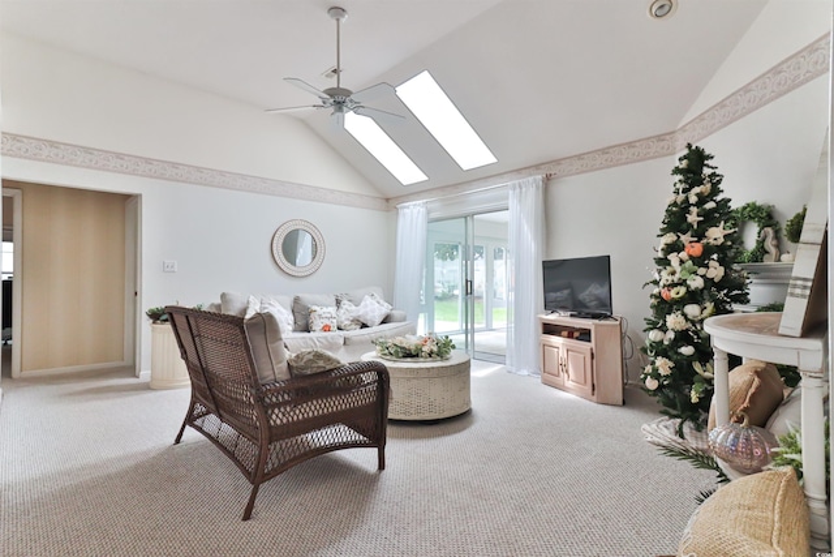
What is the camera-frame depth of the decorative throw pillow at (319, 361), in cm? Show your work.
Edge pixels: (289, 369), (341, 360)
Actual span across the view ≈ 30.1 cm
Apparent span = sqrt((341 - 289)^2 + (369 - 360)^2) = 53 px
Focal length ≈ 400 px
Depth = focal length * actual span / apparent span = 400 * 30.1 / 53 = 227.2 cm
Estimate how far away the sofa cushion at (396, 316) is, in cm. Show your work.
Edge pixels: (383, 320), (407, 318)
Actual span across the view ≈ 35.0 cm
Apparent span = sqrt((407 - 383)^2 + (320 - 318)^2) = 24 px
Depth = focal length * actual span / apparent span = 400 * 35.0 / 24 = 583.3 cm
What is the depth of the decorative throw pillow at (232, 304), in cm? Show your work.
Edge pixels: (220, 304), (247, 304)
Actual span across the view ≈ 32.1 cm
Apparent span = 247 - 220 = 27 px
Depth = focal length * actual span / apparent span = 400 * 32.1 / 27 = 475.6 cm
